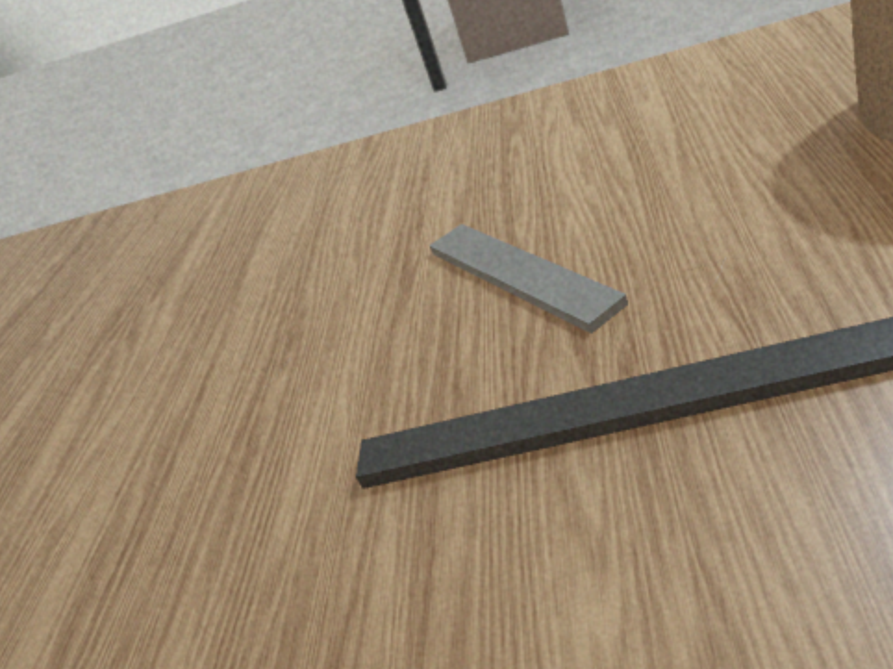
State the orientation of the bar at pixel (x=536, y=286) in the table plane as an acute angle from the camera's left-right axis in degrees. about 54°
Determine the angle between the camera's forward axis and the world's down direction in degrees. about 55°
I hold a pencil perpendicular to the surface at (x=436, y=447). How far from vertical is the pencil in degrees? about 1°
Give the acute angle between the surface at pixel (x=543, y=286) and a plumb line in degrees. about 90°
